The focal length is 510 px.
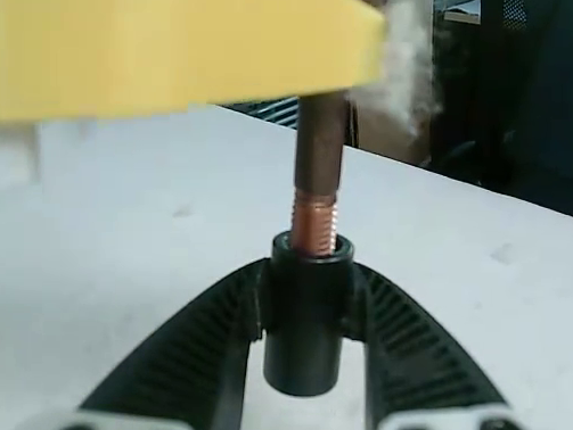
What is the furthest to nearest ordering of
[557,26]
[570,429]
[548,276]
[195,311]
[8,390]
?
[557,26] → [548,276] → [8,390] → [570,429] → [195,311]

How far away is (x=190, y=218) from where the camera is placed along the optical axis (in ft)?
1.358

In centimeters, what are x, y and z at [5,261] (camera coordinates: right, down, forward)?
(-18.7, 3.0, 36.3)

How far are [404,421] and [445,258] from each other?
29.3 cm

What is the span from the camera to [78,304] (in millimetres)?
326

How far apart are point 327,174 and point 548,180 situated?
0.569 m

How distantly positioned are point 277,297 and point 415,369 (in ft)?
0.152

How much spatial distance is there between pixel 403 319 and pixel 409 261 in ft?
0.828

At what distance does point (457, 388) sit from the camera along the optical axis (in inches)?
3.59

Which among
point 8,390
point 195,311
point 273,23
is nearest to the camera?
point 273,23

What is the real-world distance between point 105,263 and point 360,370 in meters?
0.190

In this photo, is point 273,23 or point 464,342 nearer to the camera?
point 273,23

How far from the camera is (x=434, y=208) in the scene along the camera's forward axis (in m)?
0.421

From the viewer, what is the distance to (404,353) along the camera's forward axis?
10.1 cm

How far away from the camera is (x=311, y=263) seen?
0.128 meters

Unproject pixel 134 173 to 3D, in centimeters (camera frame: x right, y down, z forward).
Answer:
(-13.8, -3.8, 48.3)

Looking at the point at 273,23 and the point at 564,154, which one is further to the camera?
the point at 564,154

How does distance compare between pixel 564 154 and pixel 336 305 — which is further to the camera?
pixel 564 154

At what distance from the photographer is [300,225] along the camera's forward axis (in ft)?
0.425

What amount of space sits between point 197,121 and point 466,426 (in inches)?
22.07

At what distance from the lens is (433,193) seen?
0.443 m

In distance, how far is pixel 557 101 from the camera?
1.876ft

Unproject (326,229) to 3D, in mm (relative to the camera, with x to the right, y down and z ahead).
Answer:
(10, 4, 129)
